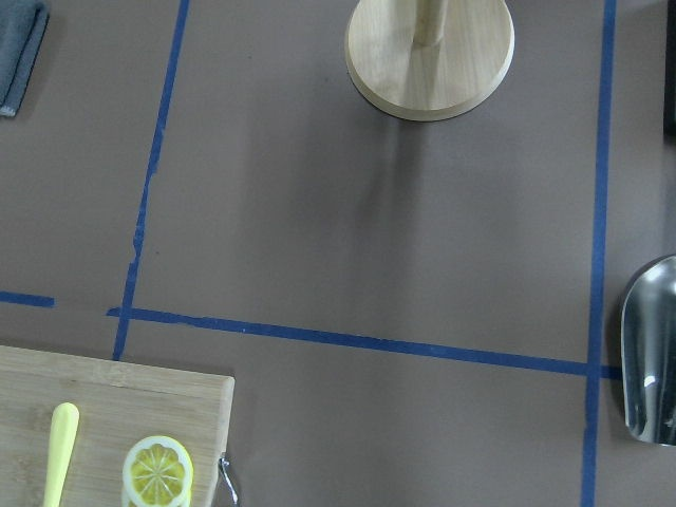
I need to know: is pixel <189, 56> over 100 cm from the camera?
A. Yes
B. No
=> B. No
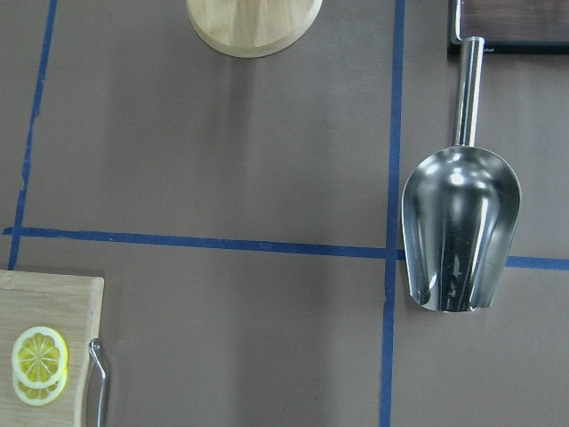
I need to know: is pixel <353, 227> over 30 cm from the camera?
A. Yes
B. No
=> A. Yes
